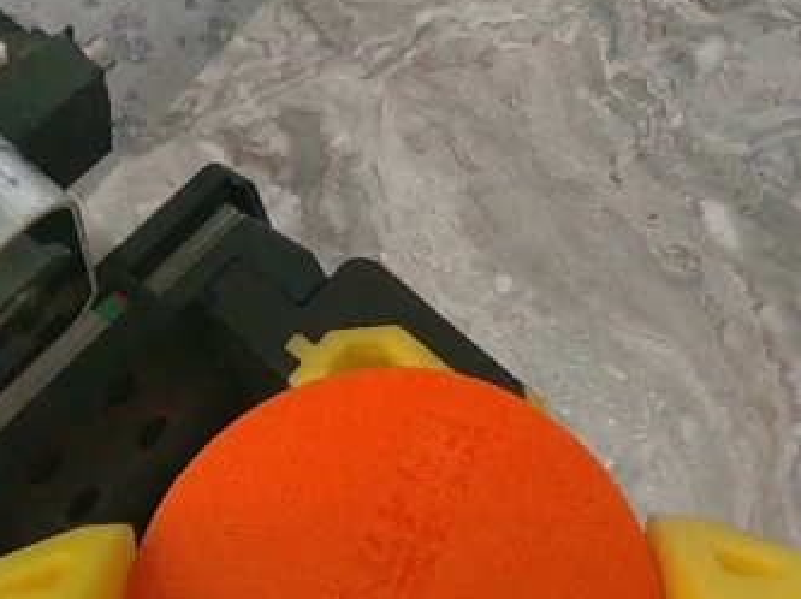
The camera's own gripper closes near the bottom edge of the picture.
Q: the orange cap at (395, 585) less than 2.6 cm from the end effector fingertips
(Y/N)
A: Y.
